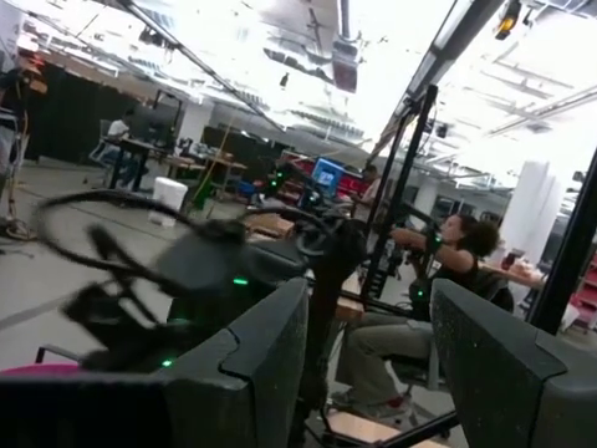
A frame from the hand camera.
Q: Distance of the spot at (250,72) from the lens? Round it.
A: Close to 211in.
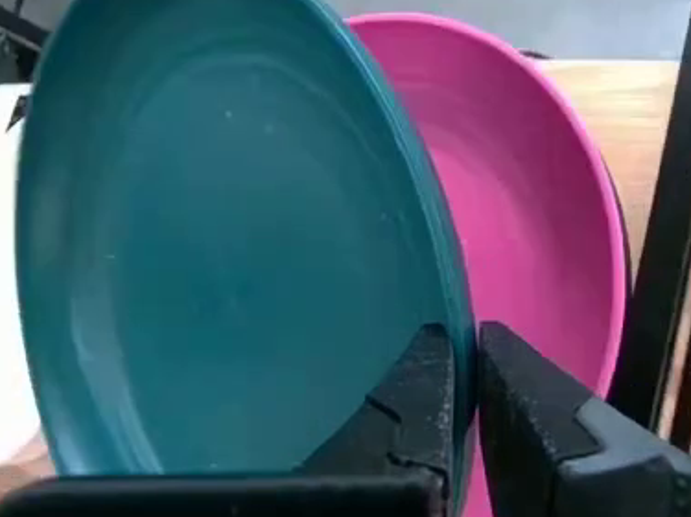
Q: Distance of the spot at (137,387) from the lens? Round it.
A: Close to 8in.
